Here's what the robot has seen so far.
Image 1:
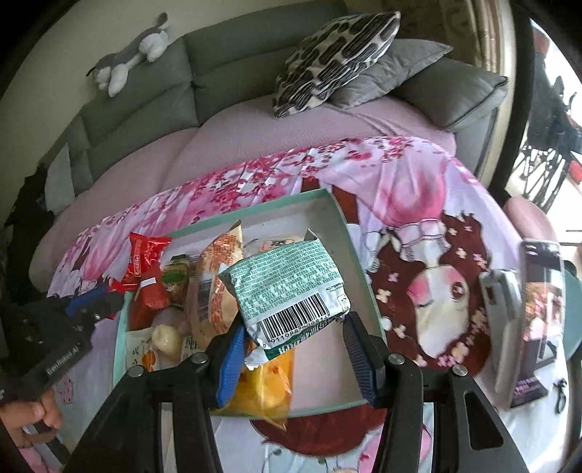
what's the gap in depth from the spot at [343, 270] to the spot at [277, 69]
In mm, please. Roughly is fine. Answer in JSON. {"estimate_mm": 443}
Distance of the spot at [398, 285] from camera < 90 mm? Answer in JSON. {"estimate": false}
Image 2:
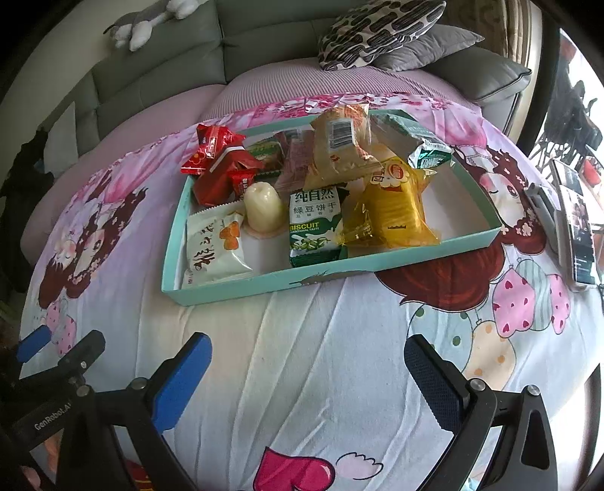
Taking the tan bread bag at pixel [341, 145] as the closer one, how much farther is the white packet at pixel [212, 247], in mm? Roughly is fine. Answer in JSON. {"estimate_mm": 25}
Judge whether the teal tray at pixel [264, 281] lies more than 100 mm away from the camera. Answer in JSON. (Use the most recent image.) {"estimate": true}
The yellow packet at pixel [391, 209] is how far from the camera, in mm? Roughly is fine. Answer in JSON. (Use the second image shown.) {"estimate_mm": 142}
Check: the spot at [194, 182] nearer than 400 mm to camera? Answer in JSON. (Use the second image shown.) {"estimate": true}
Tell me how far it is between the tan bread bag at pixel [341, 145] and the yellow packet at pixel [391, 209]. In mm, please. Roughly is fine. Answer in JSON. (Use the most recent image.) {"estimate_mm": 62}
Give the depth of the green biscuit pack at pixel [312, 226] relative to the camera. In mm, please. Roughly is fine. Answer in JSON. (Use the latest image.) {"estimate_mm": 171}
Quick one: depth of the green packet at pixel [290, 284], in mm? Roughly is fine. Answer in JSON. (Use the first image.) {"estimate_mm": 115}
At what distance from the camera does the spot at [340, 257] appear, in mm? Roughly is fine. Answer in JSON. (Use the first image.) {"estimate_mm": 229}
